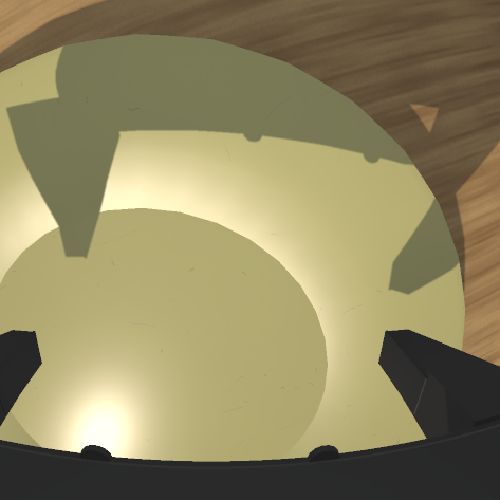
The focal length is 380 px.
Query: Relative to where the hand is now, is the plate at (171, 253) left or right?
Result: Easy: left.
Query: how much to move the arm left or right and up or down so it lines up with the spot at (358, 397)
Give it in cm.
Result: Shift it 5.8 cm to the right and 3.4 cm down.
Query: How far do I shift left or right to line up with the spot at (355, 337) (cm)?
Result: About 5.1 cm to the right.
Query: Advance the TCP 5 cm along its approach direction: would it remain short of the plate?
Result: no
